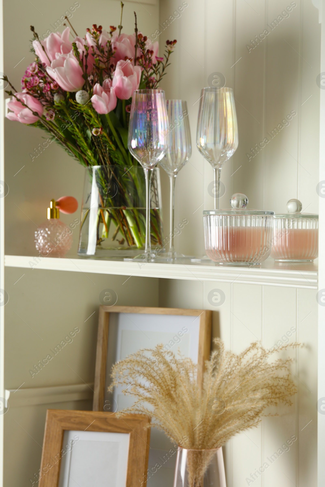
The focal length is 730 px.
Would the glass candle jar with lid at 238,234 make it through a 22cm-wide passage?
yes

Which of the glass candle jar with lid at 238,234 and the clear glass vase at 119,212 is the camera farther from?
the clear glass vase

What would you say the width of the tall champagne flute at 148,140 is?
roughly 5.6cm

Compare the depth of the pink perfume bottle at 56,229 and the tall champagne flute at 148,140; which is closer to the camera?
the tall champagne flute

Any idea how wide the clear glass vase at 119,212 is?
roughly 12.9cm

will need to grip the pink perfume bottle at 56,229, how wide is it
roughly 5.3cm

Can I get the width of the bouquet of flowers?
roughly 24.8cm

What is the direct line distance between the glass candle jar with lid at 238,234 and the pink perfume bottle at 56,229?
roughly 39.8cm

